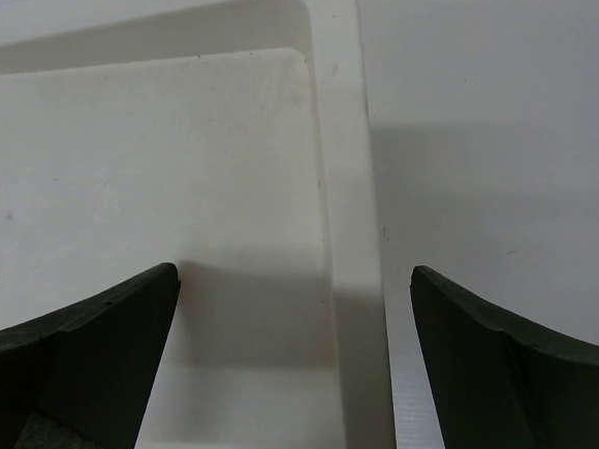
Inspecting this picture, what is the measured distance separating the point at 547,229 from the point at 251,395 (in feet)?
1.157

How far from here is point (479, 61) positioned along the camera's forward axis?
39.0 centimetres

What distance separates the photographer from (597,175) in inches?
15.10

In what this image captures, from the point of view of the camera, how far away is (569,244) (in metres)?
0.384

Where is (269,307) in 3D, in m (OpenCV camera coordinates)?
(-0.011, 0.031, 0.153)

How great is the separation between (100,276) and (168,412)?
0.058m

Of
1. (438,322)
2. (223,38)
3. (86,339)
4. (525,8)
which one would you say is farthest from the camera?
(525,8)

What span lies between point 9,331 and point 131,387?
0.128 feet

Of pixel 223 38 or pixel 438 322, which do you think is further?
pixel 223 38

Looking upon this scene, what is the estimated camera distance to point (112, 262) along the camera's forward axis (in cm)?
15.7

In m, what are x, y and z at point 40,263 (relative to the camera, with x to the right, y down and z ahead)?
(-0.101, 0.015, 0.158)

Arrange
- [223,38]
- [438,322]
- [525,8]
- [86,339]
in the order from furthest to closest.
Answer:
[525,8] > [223,38] > [438,322] > [86,339]

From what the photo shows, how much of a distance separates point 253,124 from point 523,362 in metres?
0.122

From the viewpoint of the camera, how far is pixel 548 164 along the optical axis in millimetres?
386

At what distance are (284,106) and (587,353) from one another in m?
0.124

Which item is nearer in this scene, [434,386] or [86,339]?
[86,339]

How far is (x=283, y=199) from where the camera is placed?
15.4 cm

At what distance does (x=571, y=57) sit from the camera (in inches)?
15.20

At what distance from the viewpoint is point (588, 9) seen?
1.265 feet

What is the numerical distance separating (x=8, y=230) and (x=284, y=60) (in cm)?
12.6

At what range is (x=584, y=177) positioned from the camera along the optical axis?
0.384m

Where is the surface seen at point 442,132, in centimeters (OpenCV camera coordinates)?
(13.9, -9.0, 39.0)
